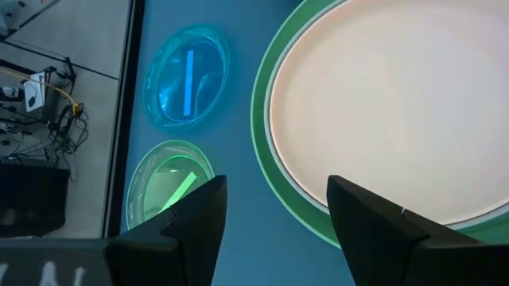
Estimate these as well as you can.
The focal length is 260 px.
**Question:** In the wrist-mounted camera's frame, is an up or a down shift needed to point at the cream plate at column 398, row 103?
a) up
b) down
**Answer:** a)

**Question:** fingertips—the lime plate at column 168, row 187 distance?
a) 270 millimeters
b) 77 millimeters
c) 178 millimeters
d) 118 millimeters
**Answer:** a)

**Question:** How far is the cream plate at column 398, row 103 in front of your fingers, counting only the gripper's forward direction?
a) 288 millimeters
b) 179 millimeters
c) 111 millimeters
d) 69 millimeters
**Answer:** c)

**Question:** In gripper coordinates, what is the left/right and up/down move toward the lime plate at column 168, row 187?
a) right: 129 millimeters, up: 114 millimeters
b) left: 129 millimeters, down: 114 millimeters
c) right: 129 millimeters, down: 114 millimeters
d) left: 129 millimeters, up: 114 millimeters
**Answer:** b)

